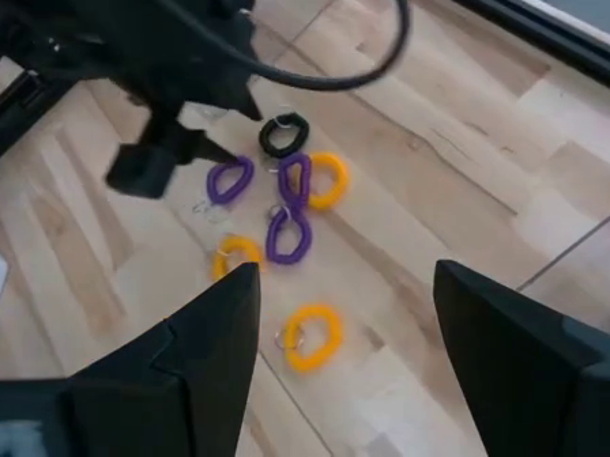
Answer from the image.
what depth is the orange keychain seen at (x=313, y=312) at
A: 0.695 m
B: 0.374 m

B

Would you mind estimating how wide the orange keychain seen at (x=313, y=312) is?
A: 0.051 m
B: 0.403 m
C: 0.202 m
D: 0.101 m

A

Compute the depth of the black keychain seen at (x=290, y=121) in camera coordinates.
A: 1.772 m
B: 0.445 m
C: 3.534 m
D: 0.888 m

B

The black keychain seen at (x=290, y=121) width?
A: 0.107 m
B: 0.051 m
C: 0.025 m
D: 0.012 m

B

